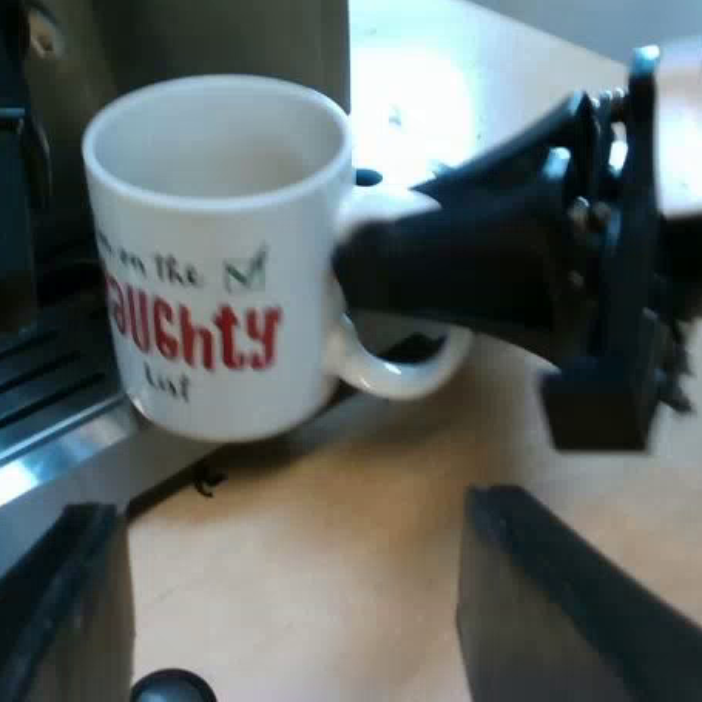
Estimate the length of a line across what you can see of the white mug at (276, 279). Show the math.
Real span: about 11.5 cm
Endpoints: (224, 76), (311, 415)
Span in the image = sqrt((311 - 224)^2 + (415 - 76)^2) = 350 px
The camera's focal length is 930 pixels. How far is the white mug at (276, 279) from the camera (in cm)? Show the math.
Distance = focal length * real span / span in the image = 930 * 11.5 / 350 = 30.6 cm
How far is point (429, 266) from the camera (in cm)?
25.9
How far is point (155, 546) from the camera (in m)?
0.348
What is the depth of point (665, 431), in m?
0.406
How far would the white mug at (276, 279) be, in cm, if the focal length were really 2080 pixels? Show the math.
Distance = focal length * real span / span in the image = 2080 * 11.5 / 350 = 68.3 cm
